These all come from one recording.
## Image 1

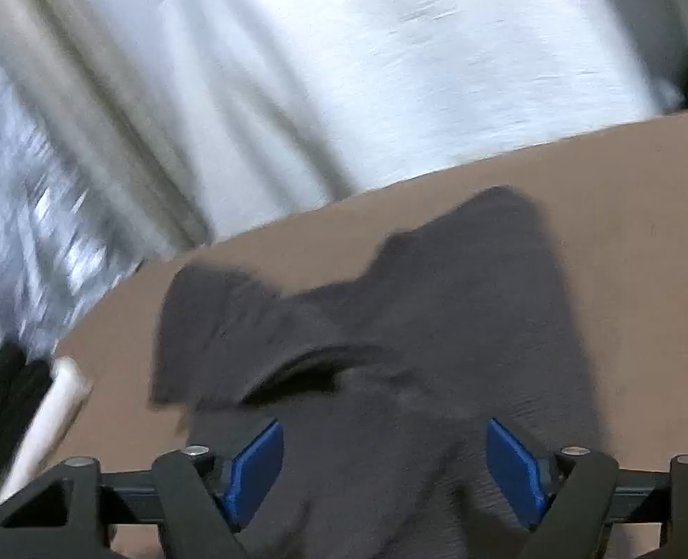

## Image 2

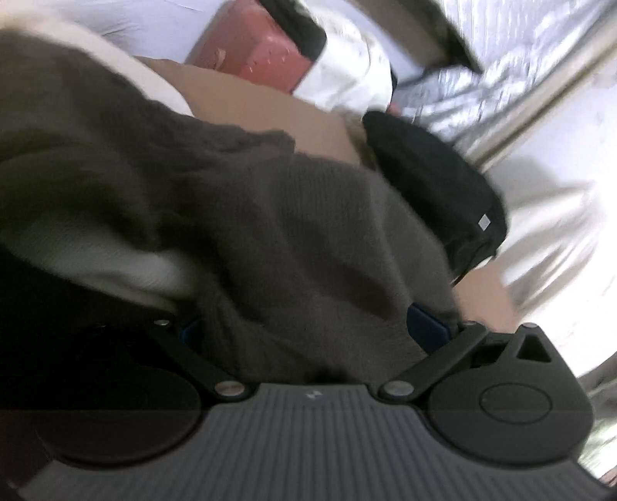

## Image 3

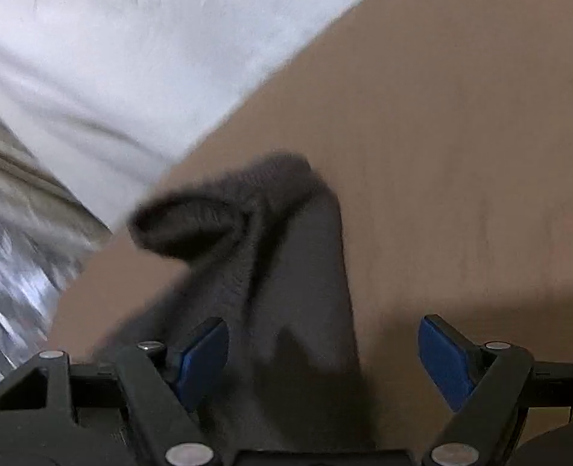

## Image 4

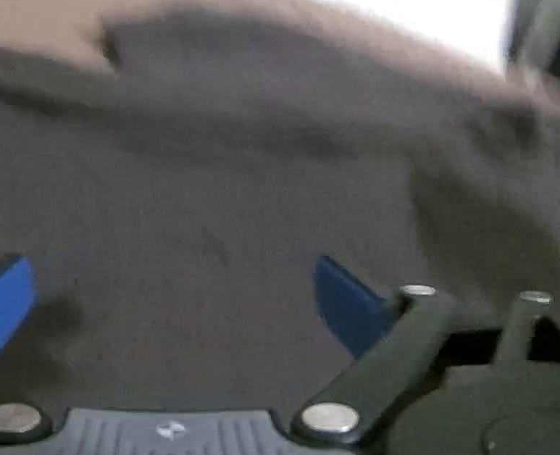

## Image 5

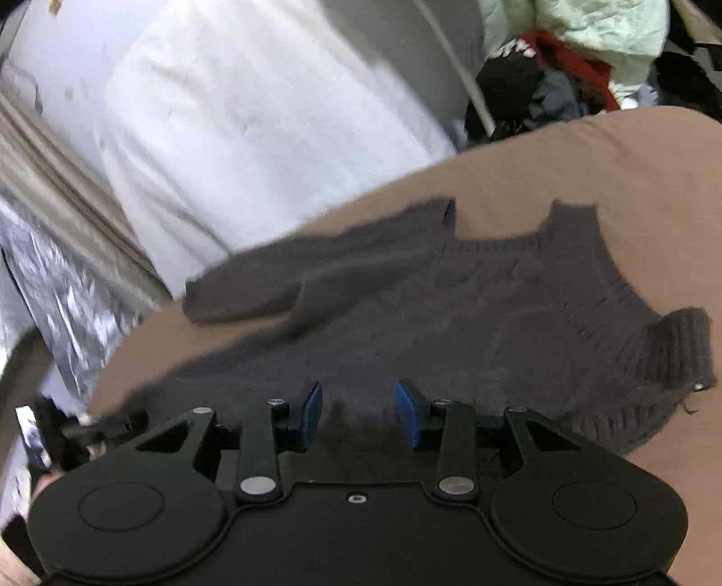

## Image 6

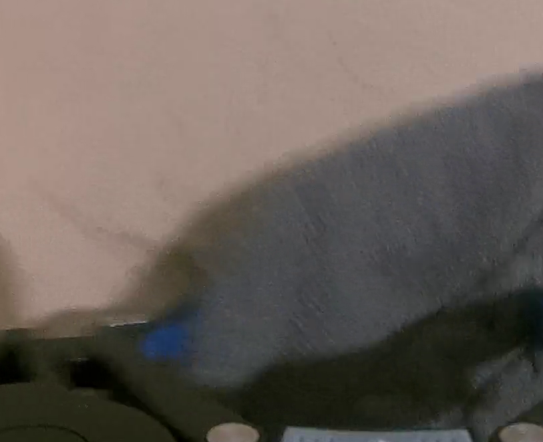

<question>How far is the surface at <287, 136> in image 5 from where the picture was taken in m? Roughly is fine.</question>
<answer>Somewhere near 0.57m.</answer>
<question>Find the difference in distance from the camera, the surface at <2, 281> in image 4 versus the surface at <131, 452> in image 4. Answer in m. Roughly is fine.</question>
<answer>Something like 0.05m.</answer>
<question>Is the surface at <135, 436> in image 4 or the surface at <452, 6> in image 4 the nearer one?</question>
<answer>The surface at <135, 436> in image 4 is closer to the camera.</answer>
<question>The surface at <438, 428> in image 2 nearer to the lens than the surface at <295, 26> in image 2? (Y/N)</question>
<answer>Y</answer>
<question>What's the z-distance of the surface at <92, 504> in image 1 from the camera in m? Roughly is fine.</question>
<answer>The depth is 0.07m.</answer>
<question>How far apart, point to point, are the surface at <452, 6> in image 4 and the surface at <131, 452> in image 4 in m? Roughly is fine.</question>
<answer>I'd say 0.80m.</answer>
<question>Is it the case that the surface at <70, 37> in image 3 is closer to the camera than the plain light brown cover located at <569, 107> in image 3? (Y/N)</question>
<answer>N</answer>
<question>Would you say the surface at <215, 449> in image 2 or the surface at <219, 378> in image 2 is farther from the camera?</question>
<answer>The more distant is the surface at <219, 378> in image 2.</answer>
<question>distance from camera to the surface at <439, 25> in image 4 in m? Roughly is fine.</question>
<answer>Looks like 0.74m.</answer>
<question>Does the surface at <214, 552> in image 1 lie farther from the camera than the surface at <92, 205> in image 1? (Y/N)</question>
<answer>N</answer>
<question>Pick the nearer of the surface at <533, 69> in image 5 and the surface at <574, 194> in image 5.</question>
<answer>The surface at <574, 194> in image 5 is in front.</answer>
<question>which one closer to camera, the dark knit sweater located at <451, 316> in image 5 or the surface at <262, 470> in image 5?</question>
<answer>The surface at <262, 470> in image 5 is closest.</answer>
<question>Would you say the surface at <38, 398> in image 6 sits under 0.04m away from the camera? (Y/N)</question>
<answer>N</answer>
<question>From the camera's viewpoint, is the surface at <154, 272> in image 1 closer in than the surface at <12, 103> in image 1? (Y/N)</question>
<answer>Y</answer>
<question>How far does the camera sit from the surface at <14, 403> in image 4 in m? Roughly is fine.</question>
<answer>The surface at <14, 403> in image 4 sits about 0.06m away.</answer>
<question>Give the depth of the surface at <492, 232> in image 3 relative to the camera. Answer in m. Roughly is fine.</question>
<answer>The depth is 0.19m.</answer>
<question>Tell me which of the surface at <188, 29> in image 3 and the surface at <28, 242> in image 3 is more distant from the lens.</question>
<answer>The surface at <28, 242> in image 3 lies farther out.</answer>
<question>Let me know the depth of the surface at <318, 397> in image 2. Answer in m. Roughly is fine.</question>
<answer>0.06m.</answer>
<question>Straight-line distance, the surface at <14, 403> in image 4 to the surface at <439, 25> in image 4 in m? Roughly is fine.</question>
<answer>Just about 0.80m.</answer>
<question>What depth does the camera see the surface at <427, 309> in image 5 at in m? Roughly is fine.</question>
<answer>Approximately 0.25m.</answer>
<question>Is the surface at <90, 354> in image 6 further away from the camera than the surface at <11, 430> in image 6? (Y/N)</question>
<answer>Y</answer>
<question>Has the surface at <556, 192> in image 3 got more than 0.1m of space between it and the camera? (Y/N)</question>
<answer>Y</answer>
